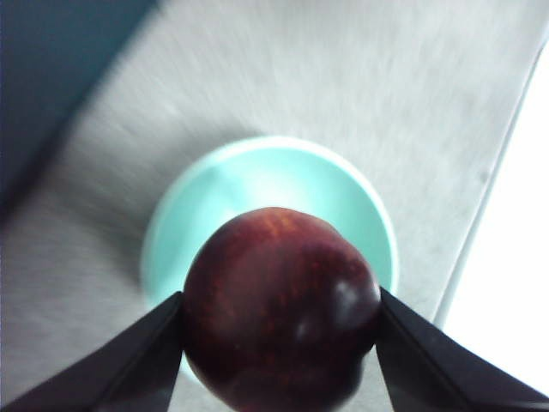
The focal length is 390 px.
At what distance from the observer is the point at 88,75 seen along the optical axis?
0.221 meters

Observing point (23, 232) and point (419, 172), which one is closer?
point (23, 232)

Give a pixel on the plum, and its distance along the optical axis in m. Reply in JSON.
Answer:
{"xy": [280, 330], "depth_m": 0.096}

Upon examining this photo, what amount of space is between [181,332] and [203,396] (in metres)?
0.129

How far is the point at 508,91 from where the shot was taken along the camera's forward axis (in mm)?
301

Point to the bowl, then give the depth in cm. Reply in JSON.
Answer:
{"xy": [267, 181], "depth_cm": 22.5}

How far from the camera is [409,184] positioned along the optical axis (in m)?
0.268

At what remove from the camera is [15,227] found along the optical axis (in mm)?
205

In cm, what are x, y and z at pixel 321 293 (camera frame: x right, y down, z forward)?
(1.0, 2.2, 9.8)

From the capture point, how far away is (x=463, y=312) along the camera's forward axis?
269mm

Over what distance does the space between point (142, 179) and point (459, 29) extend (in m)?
0.256

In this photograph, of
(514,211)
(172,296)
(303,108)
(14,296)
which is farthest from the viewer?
(514,211)

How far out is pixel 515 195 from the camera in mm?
291

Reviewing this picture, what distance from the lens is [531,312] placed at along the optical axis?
0.924 feet

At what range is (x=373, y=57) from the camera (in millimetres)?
275

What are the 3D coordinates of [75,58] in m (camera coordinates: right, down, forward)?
(-0.115, -0.083, 0.221)

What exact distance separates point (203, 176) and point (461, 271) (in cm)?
19.4

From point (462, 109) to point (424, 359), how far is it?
251 millimetres

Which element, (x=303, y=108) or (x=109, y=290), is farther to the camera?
(x=303, y=108)
